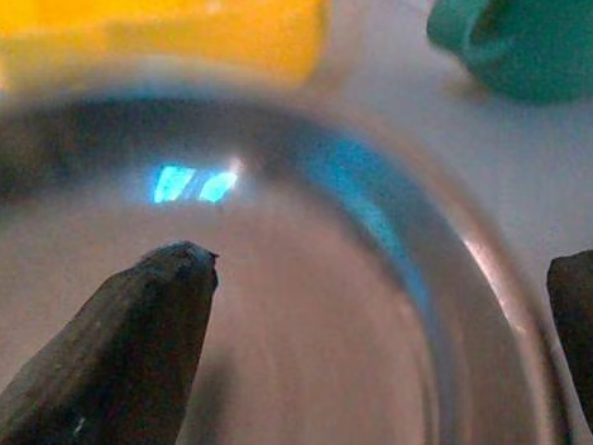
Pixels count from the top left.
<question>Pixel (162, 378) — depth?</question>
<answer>It's about 0.077 m away.</answer>
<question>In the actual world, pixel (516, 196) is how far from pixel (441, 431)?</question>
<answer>Approximately 0.081 m.</answer>
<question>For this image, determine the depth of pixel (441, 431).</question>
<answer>0.096 m, roughly.</answer>
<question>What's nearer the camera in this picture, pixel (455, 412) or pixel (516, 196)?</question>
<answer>Pixel (455, 412) is nearer.</answer>
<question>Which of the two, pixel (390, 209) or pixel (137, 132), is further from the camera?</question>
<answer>It's pixel (137, 132).</answer>
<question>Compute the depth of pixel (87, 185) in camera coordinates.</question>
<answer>Pixel (87, 185) sits about 0.159 m away.</answer>
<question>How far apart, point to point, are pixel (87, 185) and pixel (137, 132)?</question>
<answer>They're about 0.022 m apart.</answer>
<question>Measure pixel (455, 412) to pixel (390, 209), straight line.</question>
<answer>I'd say 0.054 m.</answer>
